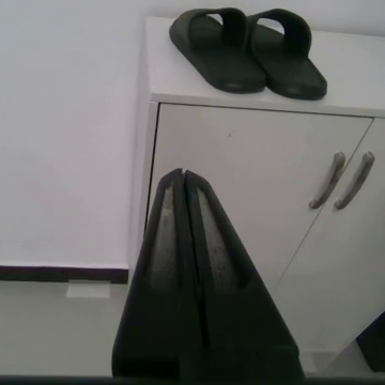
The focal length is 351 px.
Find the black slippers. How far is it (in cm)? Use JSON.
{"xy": [248, 49], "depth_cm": 37.4}
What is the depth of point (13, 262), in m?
0.817
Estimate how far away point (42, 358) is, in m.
0.752
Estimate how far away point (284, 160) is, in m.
0.367
